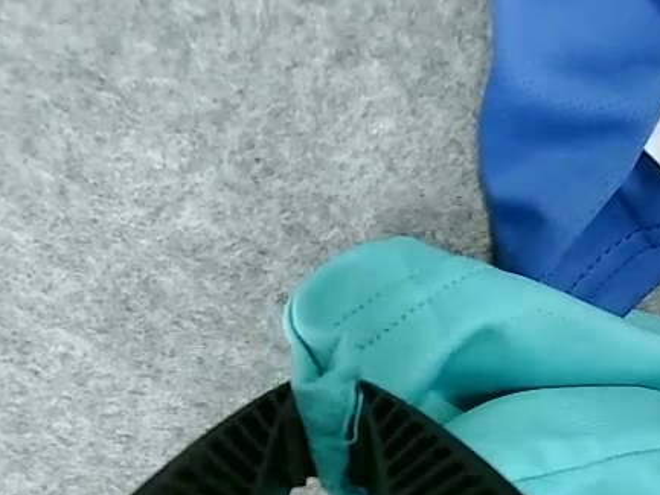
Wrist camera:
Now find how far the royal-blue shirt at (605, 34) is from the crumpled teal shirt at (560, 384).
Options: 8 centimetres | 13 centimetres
8 centimetres
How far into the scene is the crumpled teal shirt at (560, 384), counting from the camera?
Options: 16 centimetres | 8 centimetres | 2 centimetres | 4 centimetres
16 centimetres
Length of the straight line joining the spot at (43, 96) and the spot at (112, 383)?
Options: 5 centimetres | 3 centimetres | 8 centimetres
8 centimetres
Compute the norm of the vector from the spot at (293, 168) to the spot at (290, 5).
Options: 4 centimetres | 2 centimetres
4 centimetres
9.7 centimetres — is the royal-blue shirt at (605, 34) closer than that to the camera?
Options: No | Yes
No
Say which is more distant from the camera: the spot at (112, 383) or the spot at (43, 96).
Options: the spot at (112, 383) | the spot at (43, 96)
the spot at (112, 383)
